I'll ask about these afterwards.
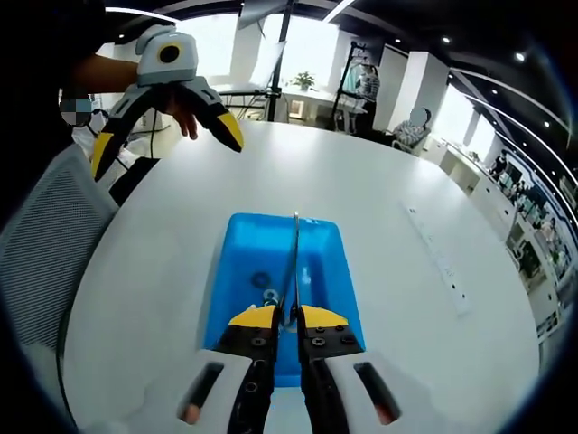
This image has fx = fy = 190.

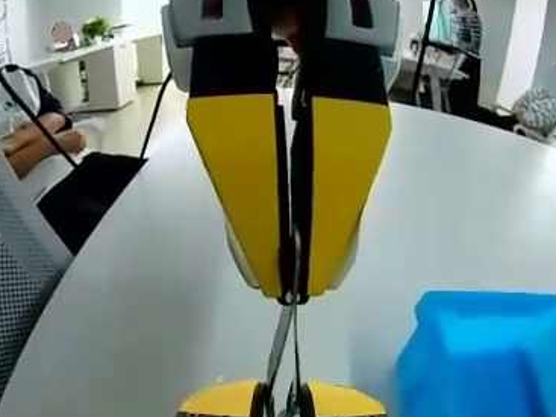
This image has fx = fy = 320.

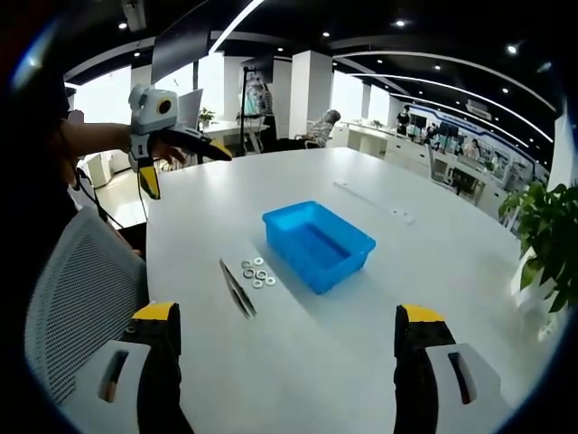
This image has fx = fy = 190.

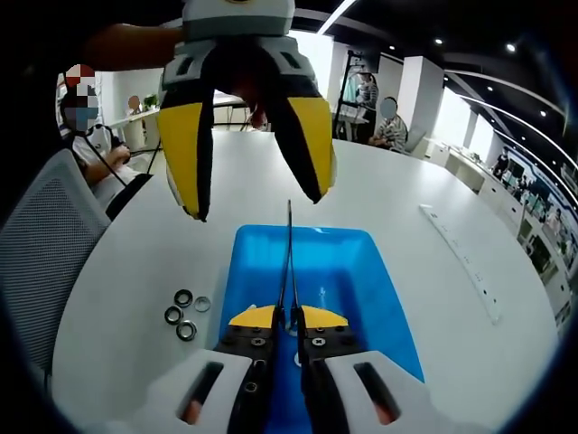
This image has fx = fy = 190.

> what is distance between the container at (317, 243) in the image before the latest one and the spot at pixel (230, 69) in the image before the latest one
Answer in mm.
4455 millimeters.
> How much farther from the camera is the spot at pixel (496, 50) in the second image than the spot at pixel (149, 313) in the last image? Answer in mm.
2941 millimeters.
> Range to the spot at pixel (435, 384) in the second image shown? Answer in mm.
110 millimeters.
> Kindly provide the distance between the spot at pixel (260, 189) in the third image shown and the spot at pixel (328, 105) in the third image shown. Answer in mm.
4438 millimeters.
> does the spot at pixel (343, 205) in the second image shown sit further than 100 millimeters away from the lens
Nope.
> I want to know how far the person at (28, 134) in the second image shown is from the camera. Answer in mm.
591 millimeters.
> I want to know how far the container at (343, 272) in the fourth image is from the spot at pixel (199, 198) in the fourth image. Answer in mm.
164 millimeters.
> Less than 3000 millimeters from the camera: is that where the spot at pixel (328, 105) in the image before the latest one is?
Nope.
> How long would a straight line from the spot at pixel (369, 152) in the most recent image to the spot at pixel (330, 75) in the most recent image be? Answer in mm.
3667 millimeters.
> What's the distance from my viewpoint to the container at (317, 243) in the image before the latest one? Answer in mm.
354 millimeters.
